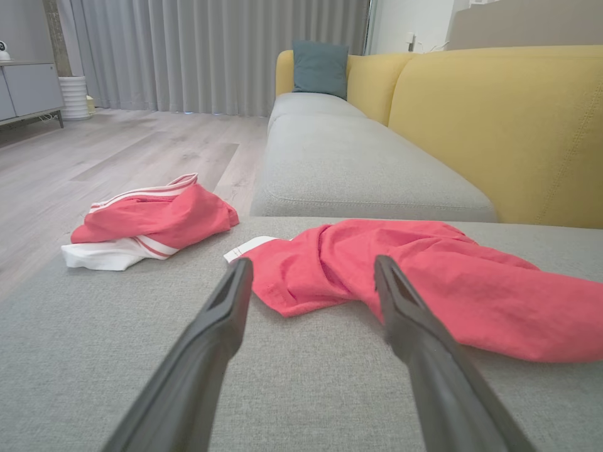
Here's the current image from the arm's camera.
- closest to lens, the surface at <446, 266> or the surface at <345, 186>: the surface at <446, 266>
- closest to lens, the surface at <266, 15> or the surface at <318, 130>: the surface at <318, 130>
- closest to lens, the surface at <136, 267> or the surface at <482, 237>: the surface at <136, 267>
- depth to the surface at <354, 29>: 331 cm
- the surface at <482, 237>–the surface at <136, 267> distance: 46 cm
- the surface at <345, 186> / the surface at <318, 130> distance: 52 cm
